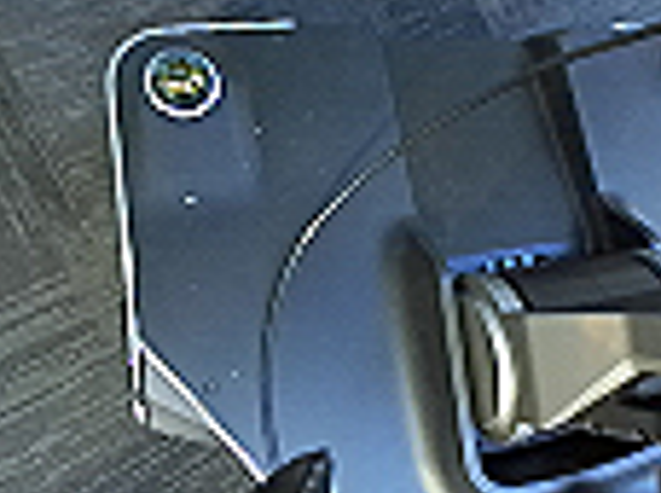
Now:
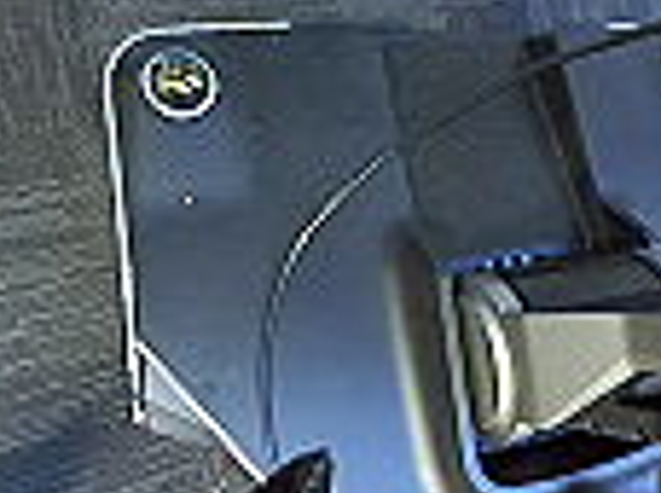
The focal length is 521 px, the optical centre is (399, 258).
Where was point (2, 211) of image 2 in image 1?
[0, 327]
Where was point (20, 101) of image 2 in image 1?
out of view
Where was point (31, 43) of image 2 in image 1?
out of view
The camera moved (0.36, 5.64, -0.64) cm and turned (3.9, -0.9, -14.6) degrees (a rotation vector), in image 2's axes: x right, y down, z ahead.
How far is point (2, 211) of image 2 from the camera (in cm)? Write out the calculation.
Same point in image 1: (0, 327)
Lens distortion: small
With the camera's turn undone = (0, 327) rotated by (-3.9, 0.9, 14.6) degrees = (2, 260)
Disparity in y = 260 − 211 = 49 px
Pixels from centre = 260 − 258 = 2 px
Depth = (focal length × move down − pixels from centre × move ahead) / disparity = (521 × 5.64 − 2 × (-0.64)) / 49 = (2938.44 − (-1.28)) / 49 = 2939.72 / 49 = 60.0 cm
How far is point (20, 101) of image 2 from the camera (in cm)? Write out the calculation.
Same point in image 1: out of view, so can't triangulate
Depth ≈ 60.8 cm
